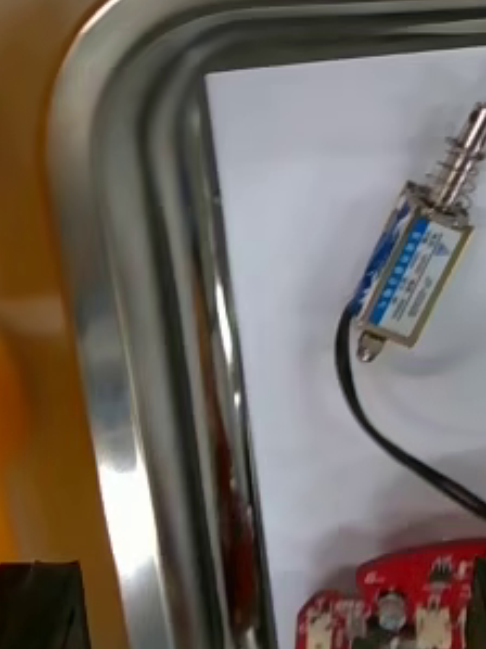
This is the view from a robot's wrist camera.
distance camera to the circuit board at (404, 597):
22 centimeters
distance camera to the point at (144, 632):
21 centimeters
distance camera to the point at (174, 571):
20 centimeters
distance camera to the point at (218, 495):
21 centimeters
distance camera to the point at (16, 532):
23 centimeters
